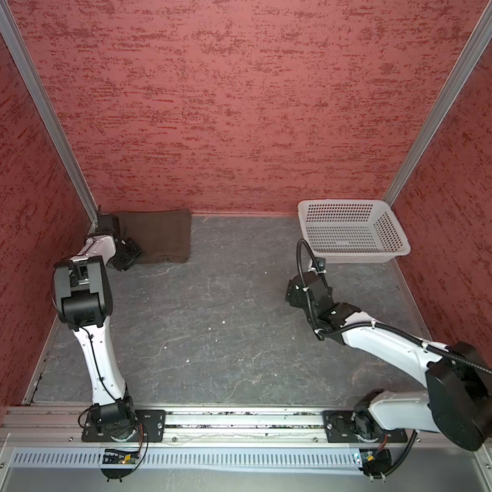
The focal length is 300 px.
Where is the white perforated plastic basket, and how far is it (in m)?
(362, 231), 1.179 m
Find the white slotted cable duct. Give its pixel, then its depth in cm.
(193, 458), 71.5 cm
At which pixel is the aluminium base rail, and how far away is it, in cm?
(192, 431), 74.9 cm
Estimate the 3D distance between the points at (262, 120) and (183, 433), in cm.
92.1
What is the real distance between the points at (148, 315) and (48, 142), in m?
0.648
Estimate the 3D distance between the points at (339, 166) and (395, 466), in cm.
89.3
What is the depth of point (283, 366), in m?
0.856
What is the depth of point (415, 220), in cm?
105.2
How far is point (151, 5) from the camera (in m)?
0.718
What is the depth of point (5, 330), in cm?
76.5
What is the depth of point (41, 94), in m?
0.871
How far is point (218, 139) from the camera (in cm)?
99.6
